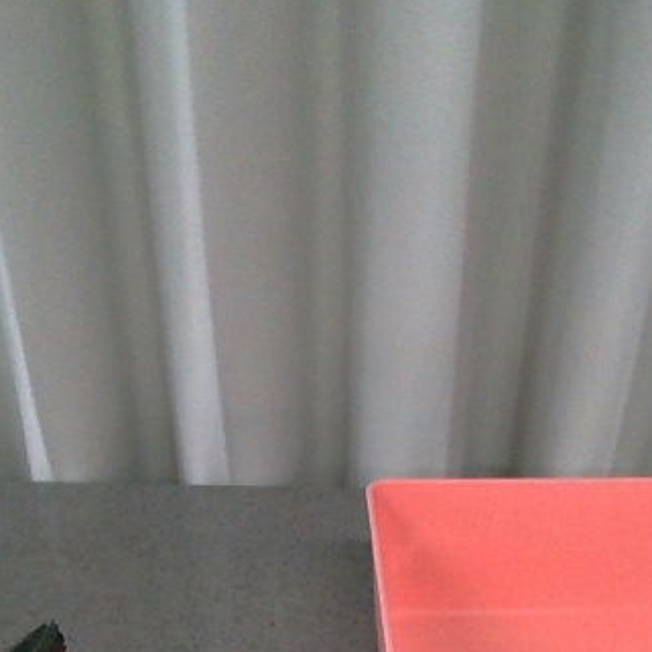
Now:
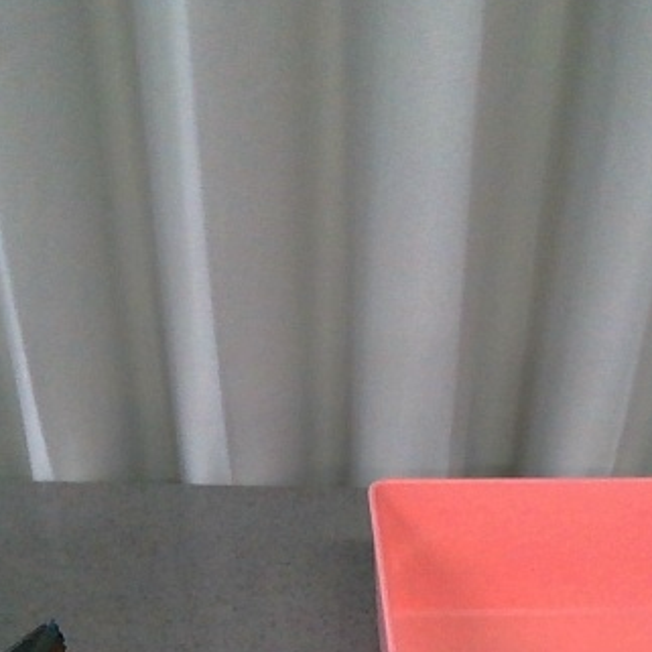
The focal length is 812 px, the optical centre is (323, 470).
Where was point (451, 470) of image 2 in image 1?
[449, 470]
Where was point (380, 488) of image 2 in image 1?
[378, 488]
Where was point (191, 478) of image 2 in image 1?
[190, 478]
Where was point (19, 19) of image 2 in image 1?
[17, 20]
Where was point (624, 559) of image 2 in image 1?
[622, 559]
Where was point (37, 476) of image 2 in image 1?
[36, 476]
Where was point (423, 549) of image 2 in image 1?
[421, 549]
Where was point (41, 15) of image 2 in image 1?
[40, 16]
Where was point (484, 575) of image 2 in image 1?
[482, 575]
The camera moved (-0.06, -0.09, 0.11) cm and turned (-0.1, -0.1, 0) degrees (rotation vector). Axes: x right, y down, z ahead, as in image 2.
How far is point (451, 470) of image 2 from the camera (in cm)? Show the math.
Match in image 1: (449, 470)
Lens distortion: small
Without the rotation = (449, 470) rotated by (0.1, 0.1, 0) degrees = (450, 469)
Disparity in x = 450 − 451 = -1 px, too small to triangulate
Depth ≈ 69.9 cm
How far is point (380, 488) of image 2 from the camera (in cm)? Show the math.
Match in image 1: (378, 488)
Lens distortion: small
Without the rotation = (378, 488) rotated by (0.1, 0.1, 0) degrees = (379, 487)
Disparity in x = 379 − 380 = -1 px, too small to triangulate
Depth ≈ 52.5 cm
